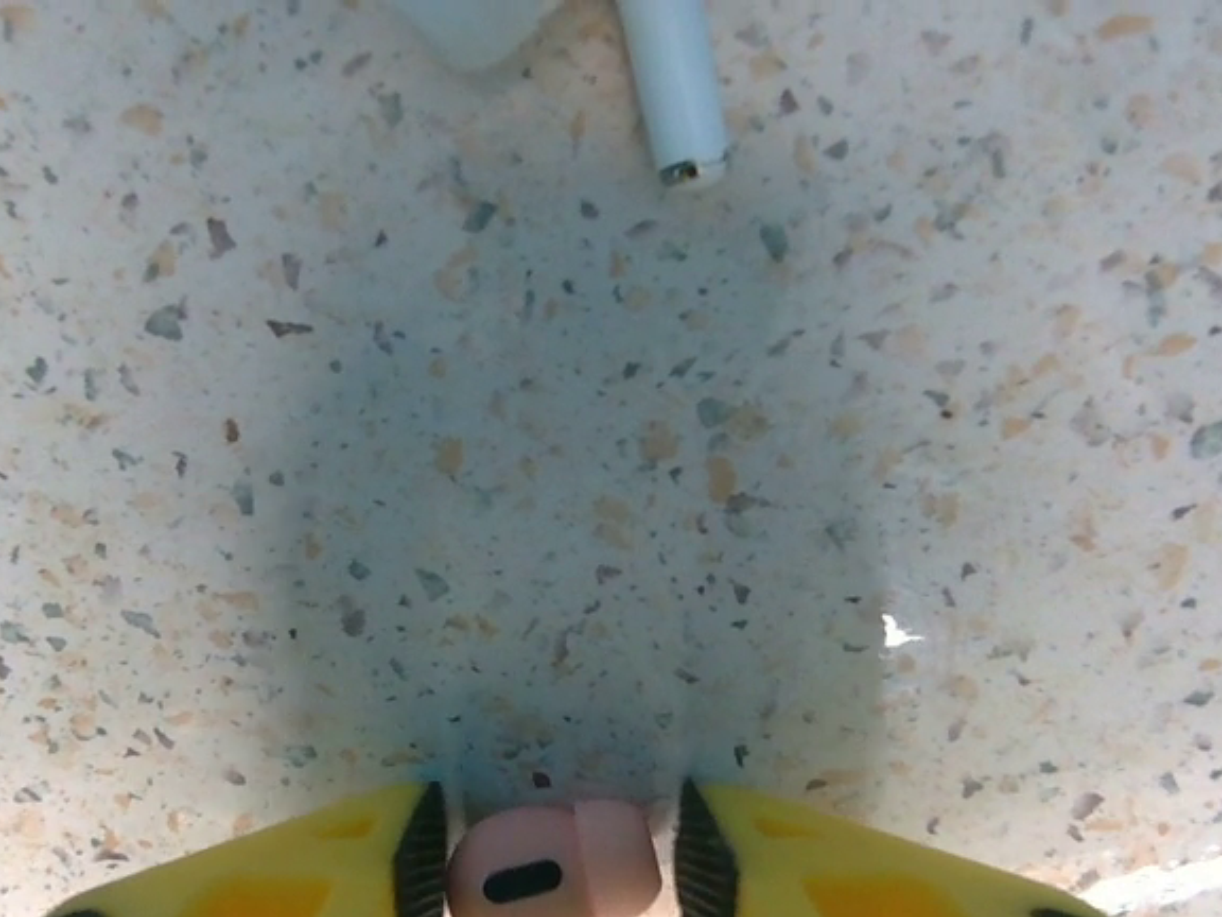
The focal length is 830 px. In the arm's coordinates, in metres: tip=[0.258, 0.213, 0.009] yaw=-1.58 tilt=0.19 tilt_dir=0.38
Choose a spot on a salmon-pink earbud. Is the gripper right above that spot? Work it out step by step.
Salmon-pink earbud: pixel (548, 867)
Going straight down, the gripper lands at: (562, 826)
Gap right in the picture ≈ 0.000 m
Gap up in the picture ≈ 0.004 m
Picture right, in the arm's axes = (cos(yaw), sin(yaw)) = (cos(-1.58), sin(-1.58)) = (-0.009, -1.000)
Picture up, in the arm's axes = (-sin(yaw), cos(yaw)) = (1.000, -0.009)
Move = gap right × picture right + gap up × picture up = 0.000 × (-0.009, -1.000) + 0.004 × (1.000, -0.009) = (0.004, 0.000) m
New position = tip + move = (0.258, 0.213) + (0.004, 0.000) = (0.262, 0.213) m
Distance to move = √(0.004² + 0.000²) = 0.004 m
Lined up (within 0.02 m)? 0.004 < 0.02, so yes
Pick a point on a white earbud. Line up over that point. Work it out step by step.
White earbud: pixel (673, 88)
Going straight down, the gripper lands at: (562, 826)
Gap right in the picture ≈ 0.010 m
Gap up in the picture ≈ 0.074 m
Picture right, in the arm's axes = (cos(yaw), sin(yaw)) = (cos(-1.58), sin(-1.58)) = (-0.009, -1.000)
Picture up, in the arm's axes = (-sin(yaw), cos(yaw)) = (1.000, -0.009)
Move = gap right × picture right + gap up × picture up = 0.010 × (-0.009, -1.000) + 0.074 × (1.000, -0.009) = (0.074, -0.011) m
New position = tip + move = (0.258, 0.213) + (0.074, -0.011) = (0.332, 0.202) m
Distance to move = √(0.074² + (-0.011)²) = 0.075 m
Lined up to begin with (within 0.02 m)? 0.075 ≥ 0.02, so no
